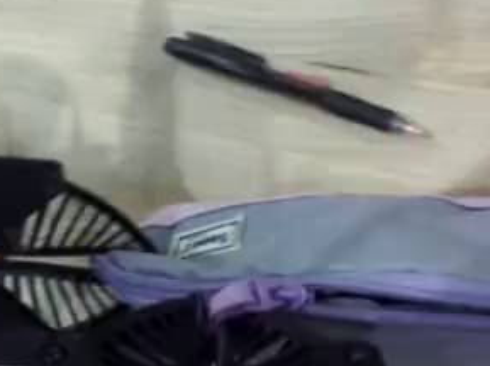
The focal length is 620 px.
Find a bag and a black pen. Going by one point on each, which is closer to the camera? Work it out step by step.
Bag: pixel (482, 283), depth ~ 21.3 cm
Black pen: pixel (202, 51), depth ~ 32.4 cm
Compare the depths: 21.3 < 32.4
Closer: bag
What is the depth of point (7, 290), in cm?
25.4
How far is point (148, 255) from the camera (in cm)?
26.6
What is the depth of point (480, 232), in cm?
23.2
